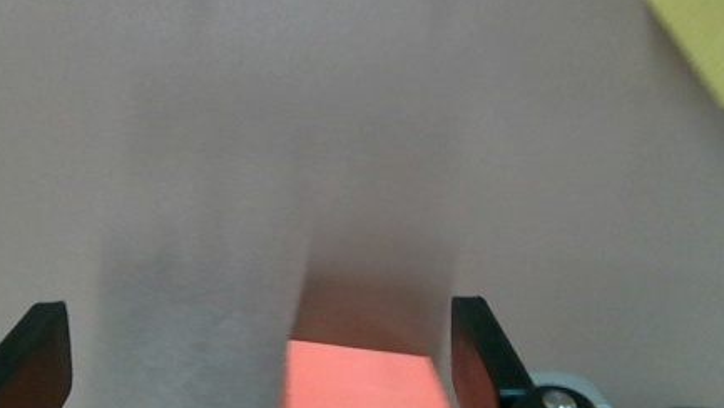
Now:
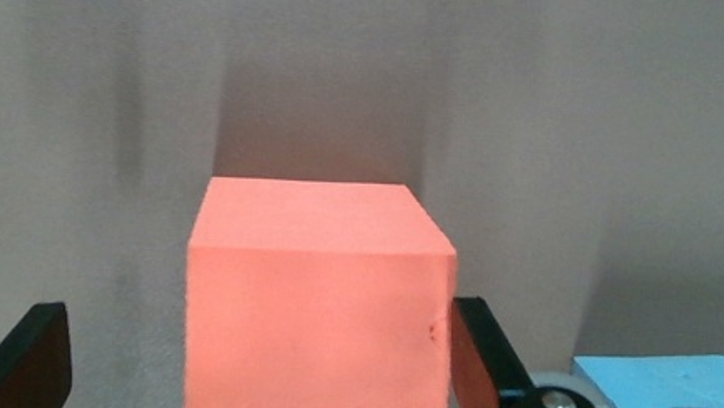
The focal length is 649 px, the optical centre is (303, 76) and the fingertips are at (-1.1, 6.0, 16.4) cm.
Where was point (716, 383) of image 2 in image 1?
out of view
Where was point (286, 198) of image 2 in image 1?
[346, 371]
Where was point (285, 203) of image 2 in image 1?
[345, 378]
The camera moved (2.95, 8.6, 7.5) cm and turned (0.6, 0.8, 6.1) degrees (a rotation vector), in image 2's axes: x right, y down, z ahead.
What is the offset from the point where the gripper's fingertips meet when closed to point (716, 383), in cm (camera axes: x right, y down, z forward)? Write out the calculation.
In image 1: out of view, so can't triangulate
Depth by eye ≈ 20.1 cm
Right of the camera ≈ 13.0 cm
Down from the camera ≈ 9.7 cm
Offset = (right, down, depth) − fingertips = (13.0, 9.7, 20.1) − (-1.1, 6.0, 16.4) = (14.1, 3.7, 3.7) cm
Is that point where the fingertips would close? no
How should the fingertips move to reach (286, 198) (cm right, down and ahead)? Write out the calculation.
In image 1: (346, 371)
Lens distortion: small
Corrected for the turn = (346, 371) rotated by (-0.6, -0.8, -6.1) degrees = (369, 373)
Parallax in y = 373 − 198 = 175 px
Pixels from centre = 373 − 76 = 297 px
Depth = (focal length × move down − pixels from centre × move ahead) ÷ parallax = (649 × 8.6 − 297 × 7.5) ÷ 175 = (5581.4 − 2227.5) ÷ 175 = 3353.9 ÷ 175 = 19.2 cm
Right of the camera = (x − centre x) × depth ÷ focal length = (286 − 303) × 19.2 ÷ 649 = -0.5 cm
Down from the camera = (y − centre y) × depth ÷ focal length = (198 − 76) × 19.2 ÷ 649 = 3.6 cm
Offset = (right, down, depth) − fingertips = (-0.5, 3.6, 19.2) − (-1.1, 6.0, 16.4) = (0.6, -2.4, 2.8) cm
Is that point where the fingertips would close? no
